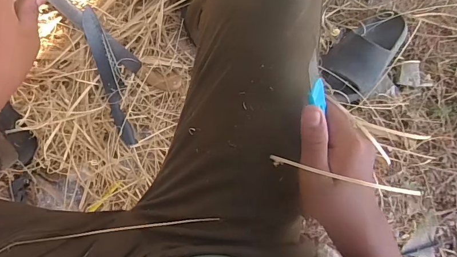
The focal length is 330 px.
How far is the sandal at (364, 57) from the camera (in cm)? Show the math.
Endpoints: (331, 89), (404, 19)
Actual size ≈ 22.4 cm
Size in pixels = √((404 - 331)² + (89 - 19)²) = 101 px
Distance = focal length × actual size / size in pixels = 330 × 22.4 / 101 = 73.2 cm
